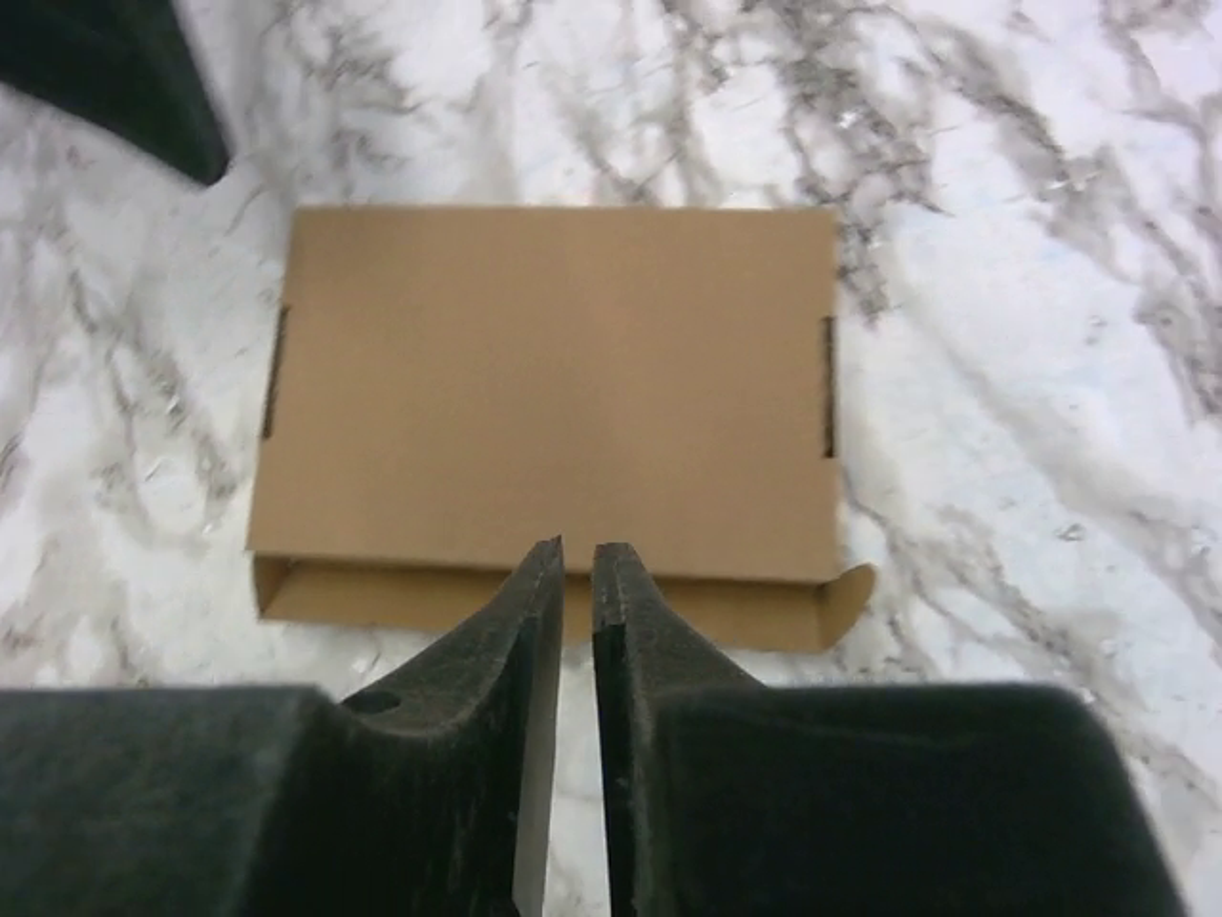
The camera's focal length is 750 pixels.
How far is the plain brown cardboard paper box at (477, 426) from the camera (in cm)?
26.0
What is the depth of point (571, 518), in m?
0.25
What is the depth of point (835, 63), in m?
0.31
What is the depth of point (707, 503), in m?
0.25
